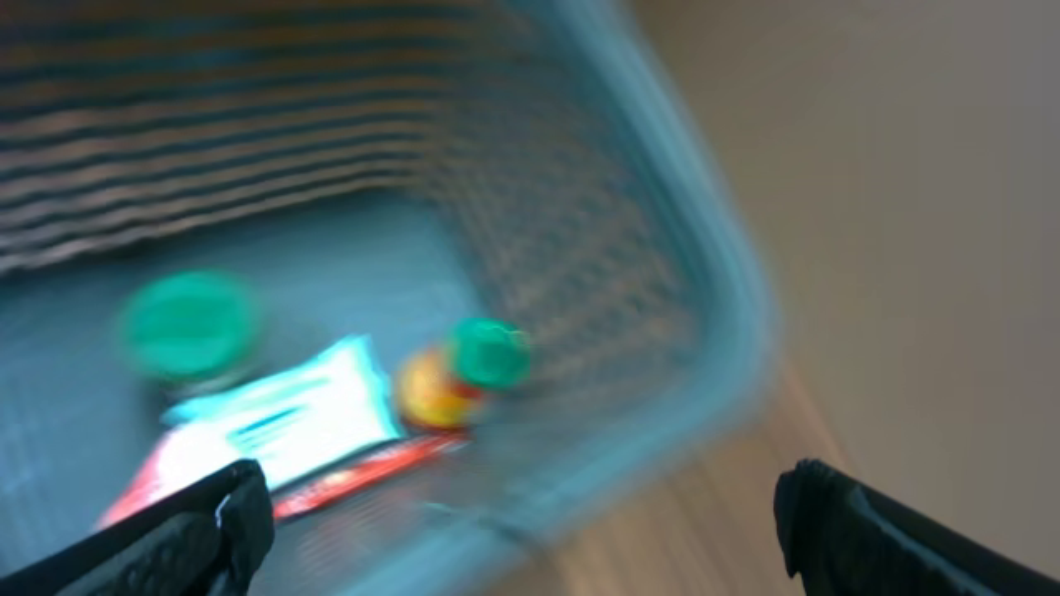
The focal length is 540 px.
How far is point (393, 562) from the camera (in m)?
0.18
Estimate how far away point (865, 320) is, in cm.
56.4
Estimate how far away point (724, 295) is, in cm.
26.8
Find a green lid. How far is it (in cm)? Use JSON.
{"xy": [189, 323], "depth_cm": 33.8}
